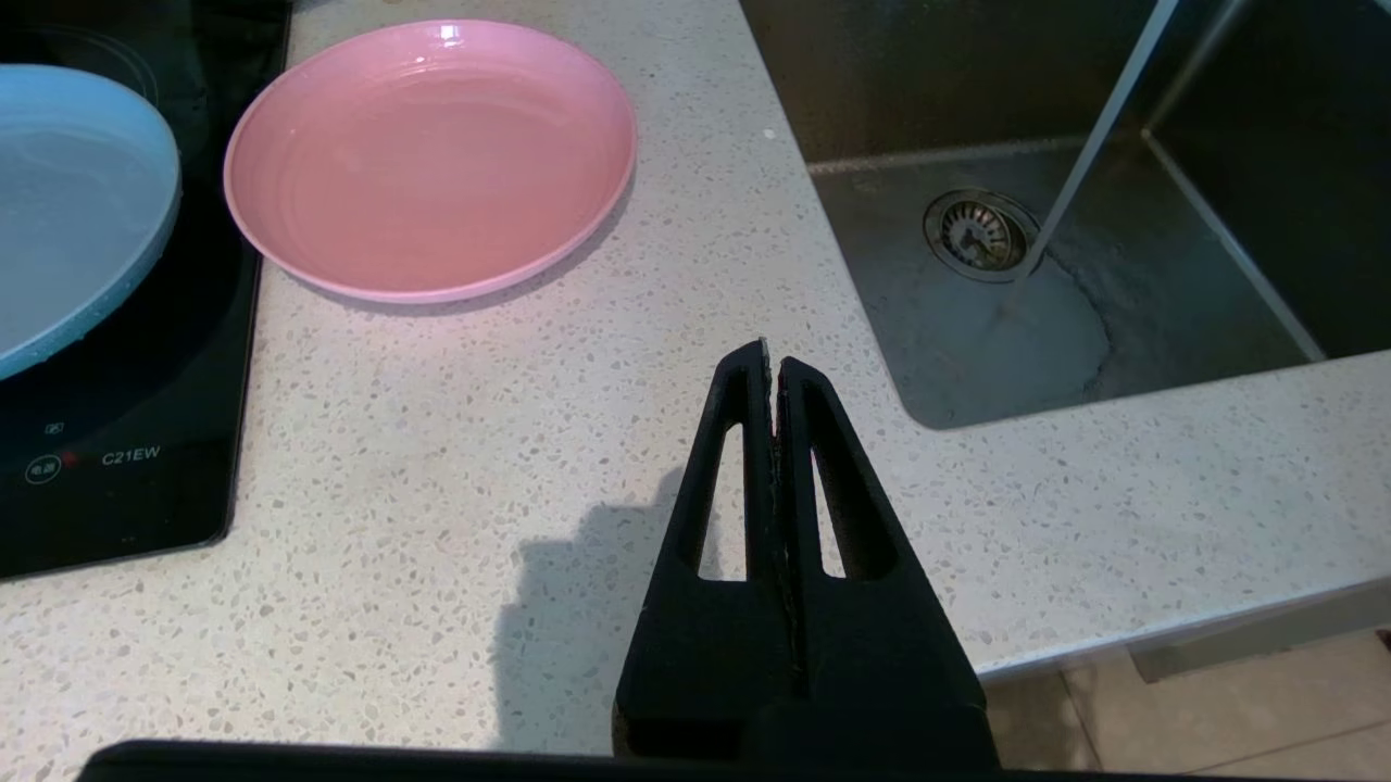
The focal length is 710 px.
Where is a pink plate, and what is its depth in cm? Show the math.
Location: (430, 159)
Opposite edges: (225, 161), (636, 161)
Size in the image = 636 - 225 = 411 px
True size ≈ 19.2 cm
Distance = focal length * true size / size in the image = 710 * 19.2 / 411 = 33.2 cm
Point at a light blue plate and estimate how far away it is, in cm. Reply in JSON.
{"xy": [73, 207], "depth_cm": 32.7}
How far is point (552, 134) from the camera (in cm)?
36.6
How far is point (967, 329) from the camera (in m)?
0.597
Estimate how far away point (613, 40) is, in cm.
41.2
